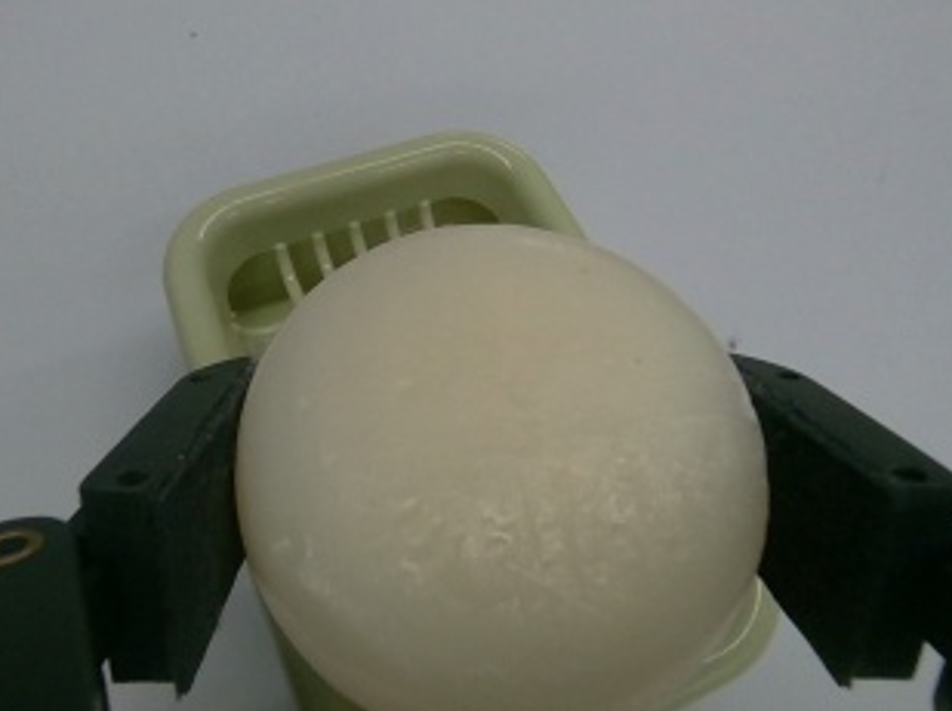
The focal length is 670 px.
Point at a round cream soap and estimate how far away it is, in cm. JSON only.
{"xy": [503, 484], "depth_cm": 6.9}
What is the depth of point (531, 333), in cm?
7.7
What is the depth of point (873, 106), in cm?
21.1
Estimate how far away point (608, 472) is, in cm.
7.0
